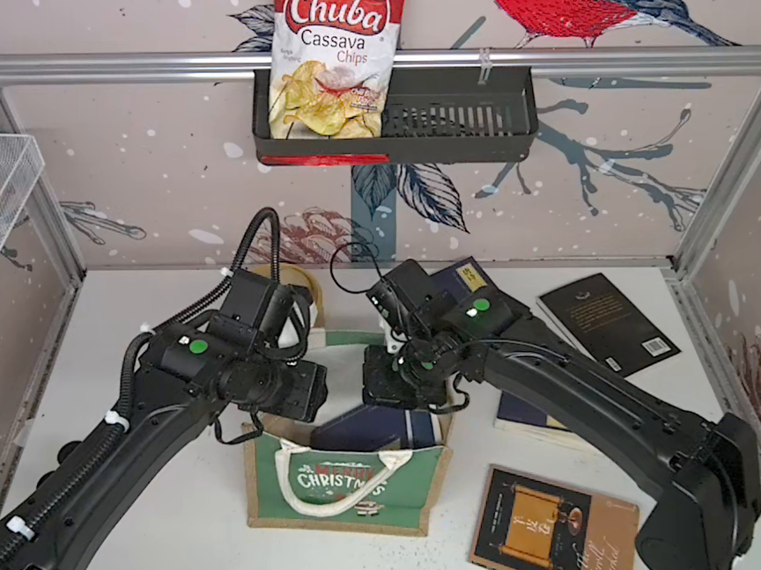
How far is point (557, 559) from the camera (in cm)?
85.7
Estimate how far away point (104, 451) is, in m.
0.470
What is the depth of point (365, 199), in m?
1.174
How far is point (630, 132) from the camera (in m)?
1.074
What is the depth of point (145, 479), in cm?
49.1
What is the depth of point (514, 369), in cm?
55.9
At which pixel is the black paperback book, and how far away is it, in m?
(594, 303), 1.150 m
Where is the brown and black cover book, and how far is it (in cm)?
(550, 534), 87.9 cm
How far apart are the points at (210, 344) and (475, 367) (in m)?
0.241
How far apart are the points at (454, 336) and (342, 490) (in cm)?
34.1
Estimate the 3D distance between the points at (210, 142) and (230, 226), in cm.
19.0
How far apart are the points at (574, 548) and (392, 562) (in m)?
0.247
